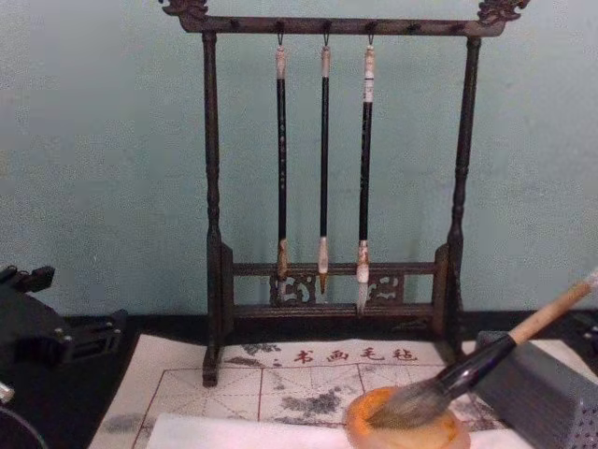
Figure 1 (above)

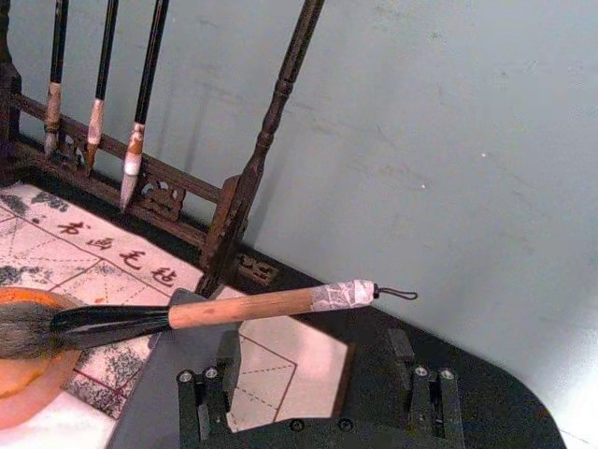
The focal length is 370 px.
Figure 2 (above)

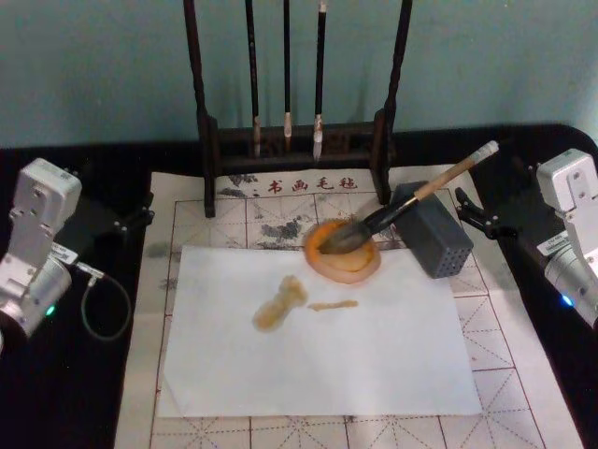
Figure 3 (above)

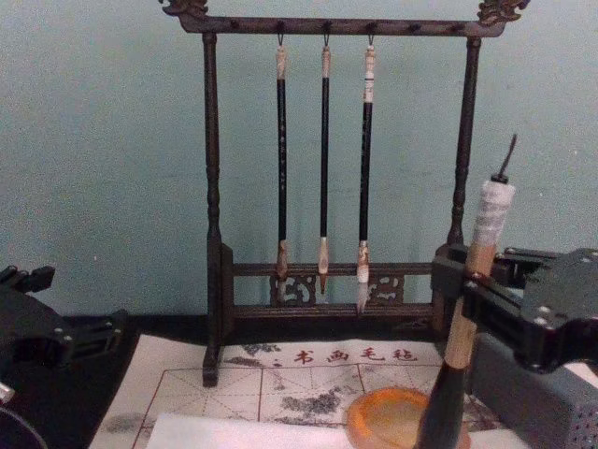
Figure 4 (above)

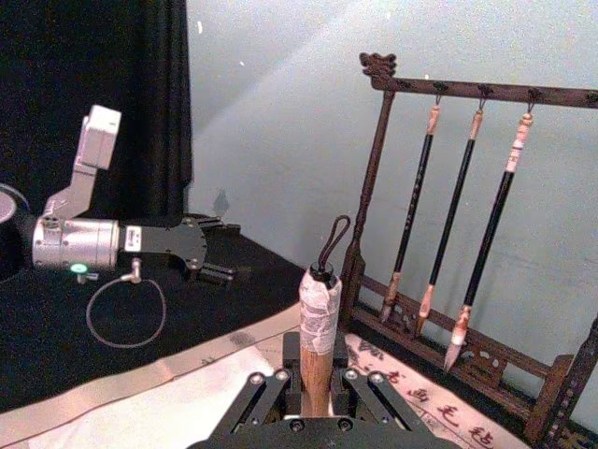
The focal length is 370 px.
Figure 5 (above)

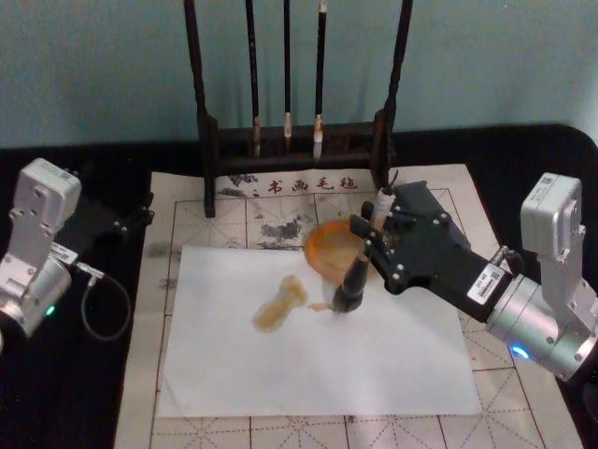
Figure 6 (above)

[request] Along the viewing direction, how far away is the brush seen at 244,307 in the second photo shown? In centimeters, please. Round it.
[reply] ~20 centimeters
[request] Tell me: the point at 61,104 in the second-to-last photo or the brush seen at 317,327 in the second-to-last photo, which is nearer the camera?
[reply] The brush seen at 317,327 in the second-to-last photo
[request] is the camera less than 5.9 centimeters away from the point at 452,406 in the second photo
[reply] No
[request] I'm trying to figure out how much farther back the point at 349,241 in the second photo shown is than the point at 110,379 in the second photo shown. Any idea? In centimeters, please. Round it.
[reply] ~18 centimeters
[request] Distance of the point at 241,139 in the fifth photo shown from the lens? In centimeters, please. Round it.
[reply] ~83 centimeters
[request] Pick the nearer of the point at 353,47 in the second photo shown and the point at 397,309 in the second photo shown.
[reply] The point at 353,47 in the second photo shown
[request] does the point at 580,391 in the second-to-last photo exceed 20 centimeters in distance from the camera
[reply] Yes
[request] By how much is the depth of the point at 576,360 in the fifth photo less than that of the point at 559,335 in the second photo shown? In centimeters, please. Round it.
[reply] 9 centimeters
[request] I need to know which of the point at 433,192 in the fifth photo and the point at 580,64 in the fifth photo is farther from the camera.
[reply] The point at 433,192 in the fifth photo
